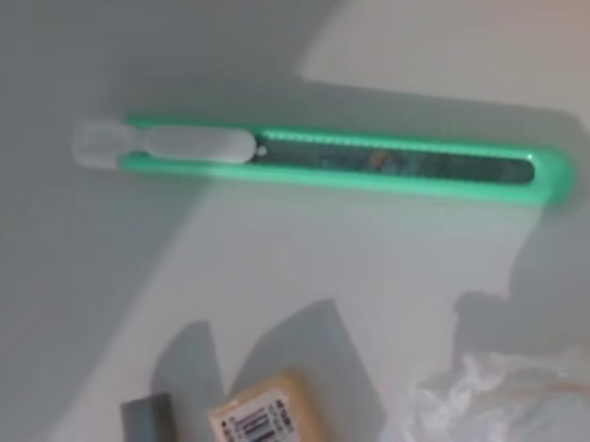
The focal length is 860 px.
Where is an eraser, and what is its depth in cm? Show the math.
Position in the image: (264, 417)
Edges: (219, 405), (318, 405)
Size in pixels = 318 - 219 = 99 px
Physical size ≈ 2.4 cm
Depth = focal length · physical size / size in pixels = 860 · 2.4 / 99 = 20.8 cm
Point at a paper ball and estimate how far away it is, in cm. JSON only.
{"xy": [582, 400], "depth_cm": 20.2}
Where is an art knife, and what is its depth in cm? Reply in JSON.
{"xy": [328, 160], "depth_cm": 22.0}
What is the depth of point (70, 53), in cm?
24.3
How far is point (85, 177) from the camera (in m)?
0.234
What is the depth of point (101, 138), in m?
0.235
